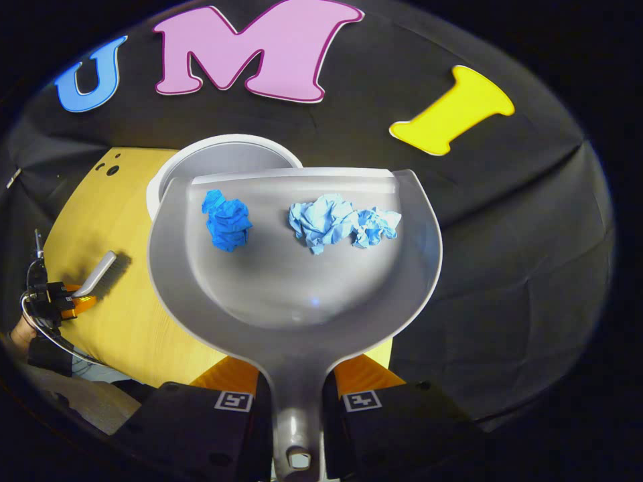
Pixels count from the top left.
What's the distance from my viewpoint to the spot at <248, 172> (inches)?
6.8
Let me know whether the spot at <394, 315> is farther from the camera than 8 inches.
No.
Depth to the spot at <252, 289>, please. Give it in inches.
5.9
What's the straight distance from the spot at <252, 289> over to the spot at <362, 267> (inches)?
3.4
Estimate the camera's range to the spot at <300, 171>. Give it in inches.
6.8
